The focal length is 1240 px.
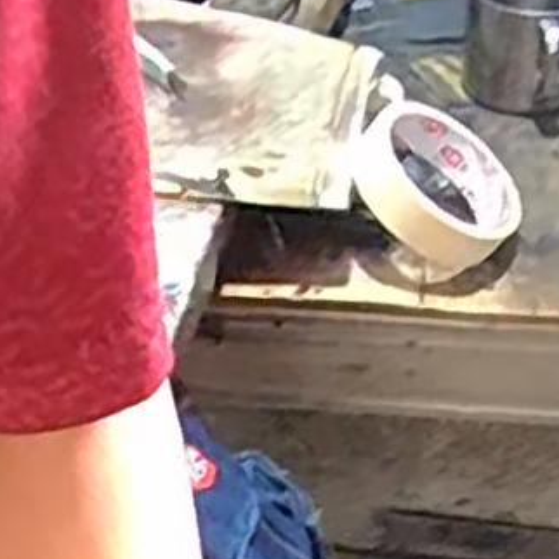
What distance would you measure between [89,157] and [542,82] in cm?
52.1

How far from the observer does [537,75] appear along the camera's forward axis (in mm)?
736

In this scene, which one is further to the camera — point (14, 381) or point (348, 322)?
point (348, 322)

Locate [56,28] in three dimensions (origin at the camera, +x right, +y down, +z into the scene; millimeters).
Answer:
(-44, -49, 249)

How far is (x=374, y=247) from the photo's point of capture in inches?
25.36

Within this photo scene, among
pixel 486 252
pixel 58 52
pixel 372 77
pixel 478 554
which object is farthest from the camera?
pixel 478 554

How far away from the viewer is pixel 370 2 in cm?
88.2

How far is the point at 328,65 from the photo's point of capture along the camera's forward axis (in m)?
0.695

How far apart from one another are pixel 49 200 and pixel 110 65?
1.21 inches

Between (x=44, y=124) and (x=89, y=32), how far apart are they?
2.1 centimetres

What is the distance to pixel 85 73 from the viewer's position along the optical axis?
25.3 cm

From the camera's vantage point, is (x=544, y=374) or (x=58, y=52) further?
(x=544, y=374)

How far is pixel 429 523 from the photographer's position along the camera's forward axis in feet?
4.758

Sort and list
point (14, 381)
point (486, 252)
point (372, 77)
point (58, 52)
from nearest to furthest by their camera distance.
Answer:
point (58, 52)
point (14, 381)
point (486, 252)
point (372, 77)

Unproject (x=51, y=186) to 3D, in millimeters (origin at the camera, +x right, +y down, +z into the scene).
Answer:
(-47, -19, 260)

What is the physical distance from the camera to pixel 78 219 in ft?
0.870

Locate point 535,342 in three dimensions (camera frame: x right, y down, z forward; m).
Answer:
(0.132, 0.033, 0.631)

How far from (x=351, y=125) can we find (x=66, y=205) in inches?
16.00

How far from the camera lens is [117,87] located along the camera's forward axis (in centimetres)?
25.8

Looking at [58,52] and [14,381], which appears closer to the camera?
[58,52]

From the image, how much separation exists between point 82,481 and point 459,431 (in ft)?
3.791

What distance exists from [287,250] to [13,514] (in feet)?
1.217

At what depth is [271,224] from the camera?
65.5 centimetres
